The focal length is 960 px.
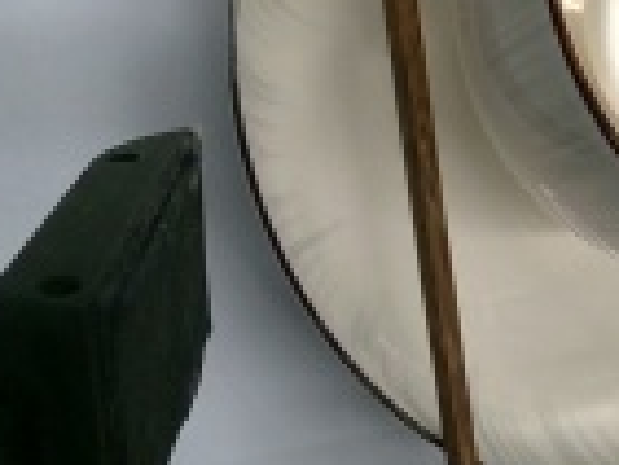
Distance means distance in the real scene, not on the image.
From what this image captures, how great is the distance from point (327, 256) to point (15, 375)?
0.127 meters

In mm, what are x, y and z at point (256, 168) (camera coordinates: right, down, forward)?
(-9, -12, 178)

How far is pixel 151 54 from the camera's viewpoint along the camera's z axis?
0.203m

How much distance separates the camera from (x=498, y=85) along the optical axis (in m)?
0.179

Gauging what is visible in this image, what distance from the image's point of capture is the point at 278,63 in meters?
0.202

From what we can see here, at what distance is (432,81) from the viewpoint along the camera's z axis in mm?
222

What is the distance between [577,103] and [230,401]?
0.307 feet

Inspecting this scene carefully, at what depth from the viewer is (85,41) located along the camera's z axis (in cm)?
19.8

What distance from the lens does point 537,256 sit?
22.6 centimetres

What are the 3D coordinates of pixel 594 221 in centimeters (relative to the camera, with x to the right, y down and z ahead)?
(5.5, -0.2, 18.0)

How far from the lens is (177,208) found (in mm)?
94

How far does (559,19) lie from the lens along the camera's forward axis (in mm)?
153

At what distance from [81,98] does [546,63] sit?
94mm
